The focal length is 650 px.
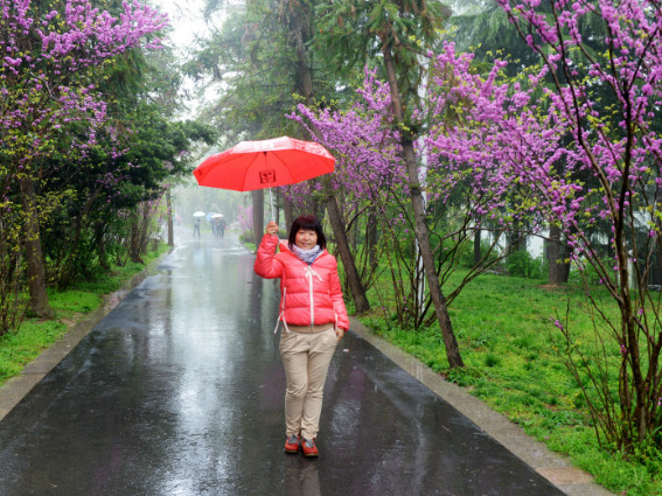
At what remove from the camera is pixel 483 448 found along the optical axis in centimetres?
490

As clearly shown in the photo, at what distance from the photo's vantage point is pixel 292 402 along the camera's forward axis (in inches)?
190

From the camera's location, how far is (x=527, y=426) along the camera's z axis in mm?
5383

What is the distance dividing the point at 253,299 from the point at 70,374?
7.34m

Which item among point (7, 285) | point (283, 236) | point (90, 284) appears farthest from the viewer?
point (283, 236)

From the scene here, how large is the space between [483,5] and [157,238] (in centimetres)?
2032

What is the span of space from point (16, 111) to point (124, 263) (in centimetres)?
1518

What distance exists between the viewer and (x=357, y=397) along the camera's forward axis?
6426 mm

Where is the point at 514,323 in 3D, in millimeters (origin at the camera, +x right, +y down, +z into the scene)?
(3141, 1299, 11025)

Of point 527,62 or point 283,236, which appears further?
point 283,236

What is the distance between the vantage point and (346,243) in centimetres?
1255

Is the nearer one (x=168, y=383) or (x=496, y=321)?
(x=168, y=383)

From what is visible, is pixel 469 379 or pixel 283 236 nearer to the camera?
pixel 469 379

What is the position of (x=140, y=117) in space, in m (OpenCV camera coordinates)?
(-4.09, -2.82, 14.14)

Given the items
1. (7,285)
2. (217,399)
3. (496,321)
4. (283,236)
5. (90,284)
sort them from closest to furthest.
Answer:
(217,399) → (7,285) → (496,321) → (90,284) → (283,236)

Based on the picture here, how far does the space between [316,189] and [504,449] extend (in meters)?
8.65

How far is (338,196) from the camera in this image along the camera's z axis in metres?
14.4

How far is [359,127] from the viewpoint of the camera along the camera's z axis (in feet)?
38.6

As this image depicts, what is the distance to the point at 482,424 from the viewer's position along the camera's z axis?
552 cm

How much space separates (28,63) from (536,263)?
16550 mm

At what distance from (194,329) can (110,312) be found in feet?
9.74

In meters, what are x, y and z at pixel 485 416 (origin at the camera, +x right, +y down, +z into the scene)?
(1.37, 1.49, 5.76)

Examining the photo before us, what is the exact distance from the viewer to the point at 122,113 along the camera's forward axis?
43.4ft
